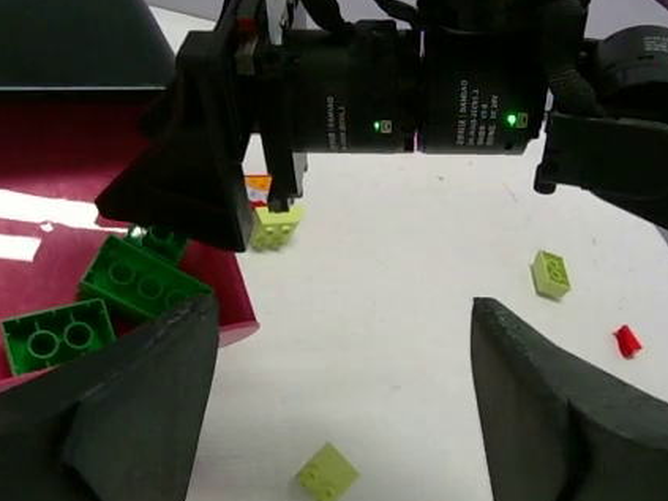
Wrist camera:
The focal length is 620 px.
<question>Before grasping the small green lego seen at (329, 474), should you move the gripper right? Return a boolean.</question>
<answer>false</answer>
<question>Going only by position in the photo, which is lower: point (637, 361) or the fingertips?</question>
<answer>point (637, 361)</answer>
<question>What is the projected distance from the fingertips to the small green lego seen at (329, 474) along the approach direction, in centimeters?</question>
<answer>~5.8 centimeters</answer>
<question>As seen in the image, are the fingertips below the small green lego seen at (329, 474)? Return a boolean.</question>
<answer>false</answer>
